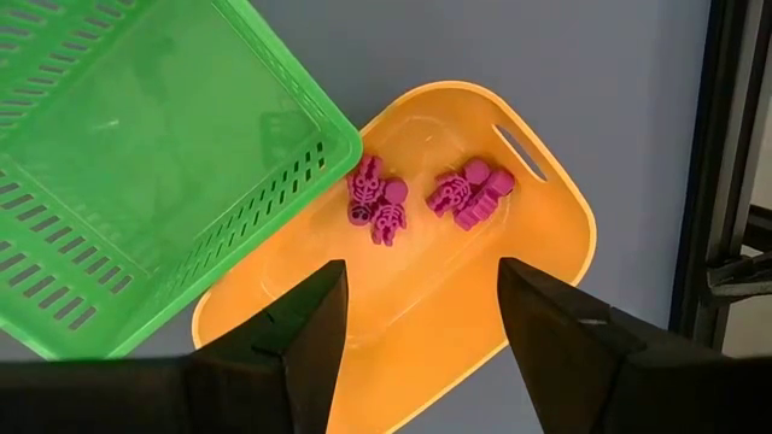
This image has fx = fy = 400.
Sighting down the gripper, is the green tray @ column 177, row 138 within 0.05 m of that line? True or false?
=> false
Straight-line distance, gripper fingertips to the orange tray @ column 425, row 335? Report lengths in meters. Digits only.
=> 0.101
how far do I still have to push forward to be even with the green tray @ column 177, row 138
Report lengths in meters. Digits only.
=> 0.090
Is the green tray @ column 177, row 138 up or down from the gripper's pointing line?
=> up
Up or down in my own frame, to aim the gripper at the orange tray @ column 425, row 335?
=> down
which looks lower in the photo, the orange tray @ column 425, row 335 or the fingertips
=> the orange tray @ column 425, row 335
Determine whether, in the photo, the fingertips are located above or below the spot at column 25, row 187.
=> below
